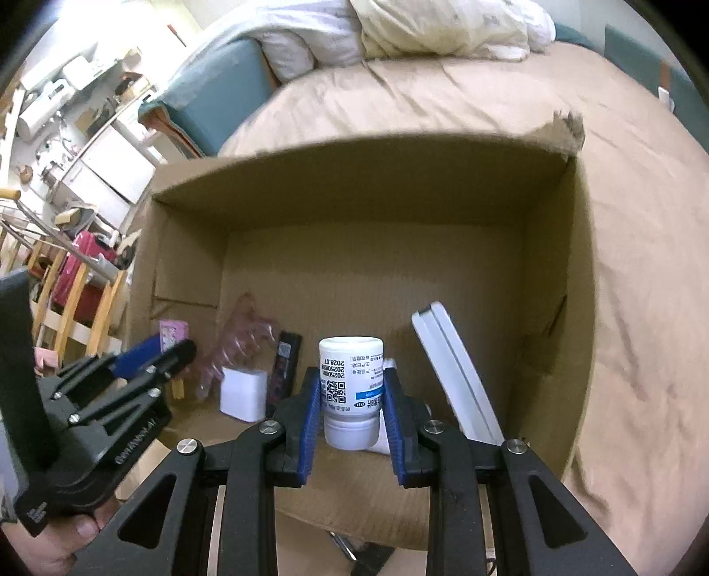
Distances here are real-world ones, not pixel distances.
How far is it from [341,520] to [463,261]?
0.181 meters

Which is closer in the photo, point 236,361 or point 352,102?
point 236,361

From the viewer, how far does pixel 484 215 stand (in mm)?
162

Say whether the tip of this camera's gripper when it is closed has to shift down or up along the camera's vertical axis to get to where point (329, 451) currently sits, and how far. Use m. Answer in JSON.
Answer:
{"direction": "down", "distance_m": 0.068}

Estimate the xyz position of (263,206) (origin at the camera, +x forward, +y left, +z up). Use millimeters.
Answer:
(194, 69, 78)

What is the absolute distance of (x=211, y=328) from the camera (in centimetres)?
24.7

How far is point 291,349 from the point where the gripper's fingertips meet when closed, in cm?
9.8

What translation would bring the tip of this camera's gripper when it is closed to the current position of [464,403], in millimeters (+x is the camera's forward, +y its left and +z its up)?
(9, -62, -17)

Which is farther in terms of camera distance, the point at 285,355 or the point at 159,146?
the point at 159,146

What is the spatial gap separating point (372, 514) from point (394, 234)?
0.188 meters

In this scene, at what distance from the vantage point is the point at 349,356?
9.9 cm

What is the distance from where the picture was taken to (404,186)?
145mm

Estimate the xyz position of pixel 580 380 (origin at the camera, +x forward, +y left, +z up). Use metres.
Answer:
(0.074, -0.087, -0.028)

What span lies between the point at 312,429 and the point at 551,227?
14.8cm

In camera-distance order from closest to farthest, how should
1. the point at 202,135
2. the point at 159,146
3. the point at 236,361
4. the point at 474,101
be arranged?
the point at 236,361 < the point at 474,101 < the point at 202,135 < the point at 159,146

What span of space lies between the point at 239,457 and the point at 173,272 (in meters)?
0.199

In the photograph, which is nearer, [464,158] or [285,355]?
[464,158]

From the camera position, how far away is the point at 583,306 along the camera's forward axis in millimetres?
79

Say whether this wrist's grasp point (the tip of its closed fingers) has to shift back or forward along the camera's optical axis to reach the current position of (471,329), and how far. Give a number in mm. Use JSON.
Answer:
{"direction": "forward", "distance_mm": 50}

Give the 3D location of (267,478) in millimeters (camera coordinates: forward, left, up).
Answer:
(59, 22, -45)

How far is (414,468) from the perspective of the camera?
0.064 m

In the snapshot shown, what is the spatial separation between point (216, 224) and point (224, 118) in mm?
430

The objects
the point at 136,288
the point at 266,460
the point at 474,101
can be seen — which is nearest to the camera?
the point at 266,460

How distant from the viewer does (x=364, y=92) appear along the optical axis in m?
0.450

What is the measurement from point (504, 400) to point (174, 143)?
664 mm

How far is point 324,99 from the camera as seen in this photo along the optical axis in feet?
1.517

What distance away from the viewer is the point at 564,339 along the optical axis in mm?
95
